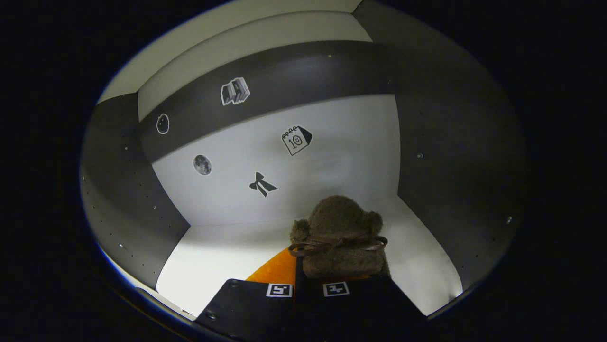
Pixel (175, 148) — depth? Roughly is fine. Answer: 21 centimetres.
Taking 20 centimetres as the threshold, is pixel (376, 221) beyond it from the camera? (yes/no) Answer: No.
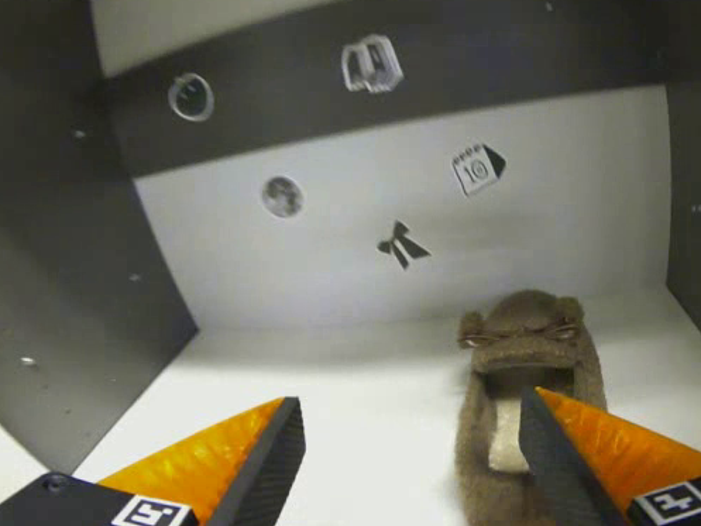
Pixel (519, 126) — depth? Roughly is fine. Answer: 32 centimetres.
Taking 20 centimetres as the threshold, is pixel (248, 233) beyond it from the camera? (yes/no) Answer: Yes.
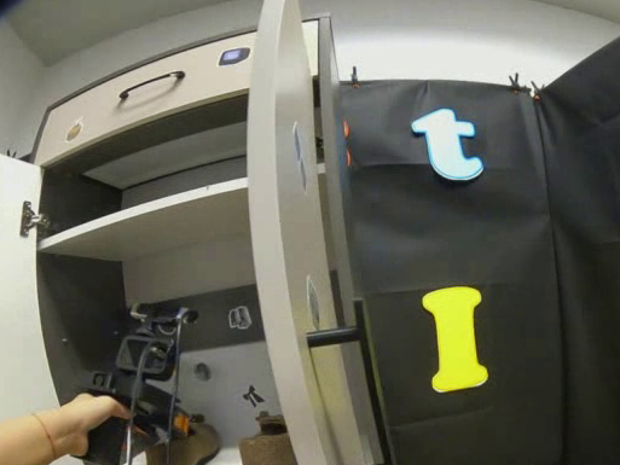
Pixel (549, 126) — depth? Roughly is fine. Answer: 106 centimetres.
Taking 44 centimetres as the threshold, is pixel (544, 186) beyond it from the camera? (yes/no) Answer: Yes.
